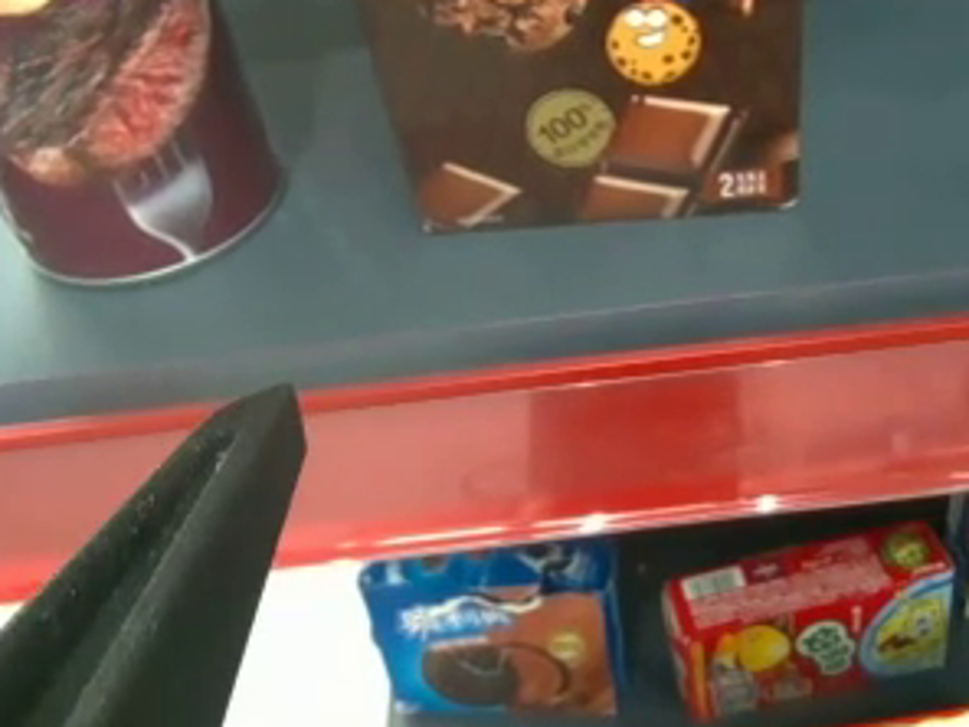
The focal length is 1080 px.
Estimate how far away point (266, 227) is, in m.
0.255
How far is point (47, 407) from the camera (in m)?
0.228
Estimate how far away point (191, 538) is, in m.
0.097
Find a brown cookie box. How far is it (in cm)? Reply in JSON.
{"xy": [584, 18], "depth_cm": 20.7}
